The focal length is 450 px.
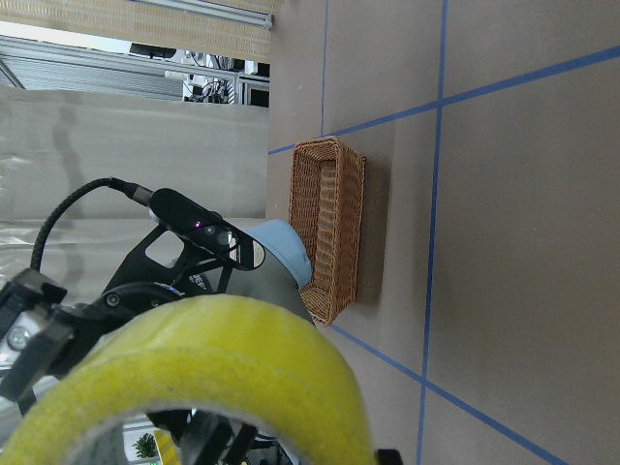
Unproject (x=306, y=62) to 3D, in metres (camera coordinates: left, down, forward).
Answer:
(0.009, -0.407, 1.078)

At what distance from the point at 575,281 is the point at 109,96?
1.75m

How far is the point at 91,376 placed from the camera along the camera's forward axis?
12.8 centimetres

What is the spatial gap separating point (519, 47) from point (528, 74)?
1.39 inches

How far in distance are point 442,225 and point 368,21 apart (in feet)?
1.39

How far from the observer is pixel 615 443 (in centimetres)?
39.6

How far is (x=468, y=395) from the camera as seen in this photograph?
0.57 metres

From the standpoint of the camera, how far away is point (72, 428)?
119mm

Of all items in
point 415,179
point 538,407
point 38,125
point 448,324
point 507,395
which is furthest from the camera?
point 38,125

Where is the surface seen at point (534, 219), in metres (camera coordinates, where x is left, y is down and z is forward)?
(-0.240, -0.012, 0.479)

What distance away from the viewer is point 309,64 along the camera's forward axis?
1.06 m

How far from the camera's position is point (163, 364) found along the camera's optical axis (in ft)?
0.40

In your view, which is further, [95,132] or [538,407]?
[95,132]

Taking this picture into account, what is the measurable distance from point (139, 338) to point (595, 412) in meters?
0.45

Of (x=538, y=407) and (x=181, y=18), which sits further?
(x=181, y=18)

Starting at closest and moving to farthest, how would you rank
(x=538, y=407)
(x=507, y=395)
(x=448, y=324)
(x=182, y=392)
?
(x=182, y=392)
(x=538, y=407)
(x=507, y=395)
(x=448, y=324)

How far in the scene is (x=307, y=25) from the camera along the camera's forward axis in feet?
3.53

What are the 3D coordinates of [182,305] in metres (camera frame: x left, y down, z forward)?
(0.044, 0.026, 0.156)

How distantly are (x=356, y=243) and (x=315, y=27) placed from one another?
0.54 m

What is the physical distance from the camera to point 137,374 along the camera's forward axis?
0.12m

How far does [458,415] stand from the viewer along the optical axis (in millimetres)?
583

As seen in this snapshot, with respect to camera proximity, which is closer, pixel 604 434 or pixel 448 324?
pixel 604 434

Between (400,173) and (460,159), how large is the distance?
0.14 meters
